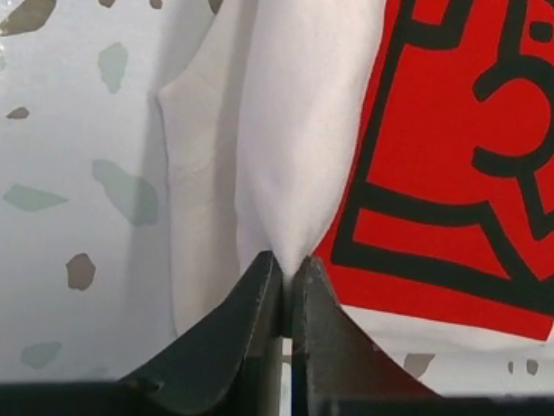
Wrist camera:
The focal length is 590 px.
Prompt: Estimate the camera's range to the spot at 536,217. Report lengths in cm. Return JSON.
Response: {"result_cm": 18.8}

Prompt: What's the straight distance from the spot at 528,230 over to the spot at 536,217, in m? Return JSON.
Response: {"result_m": 0.005}

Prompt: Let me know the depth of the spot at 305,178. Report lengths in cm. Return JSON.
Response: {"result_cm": 14.2}

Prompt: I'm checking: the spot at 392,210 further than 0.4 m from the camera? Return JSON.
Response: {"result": false}

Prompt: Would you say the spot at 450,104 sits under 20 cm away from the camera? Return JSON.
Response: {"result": true}

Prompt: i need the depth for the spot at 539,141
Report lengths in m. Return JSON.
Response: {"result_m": 0.184}

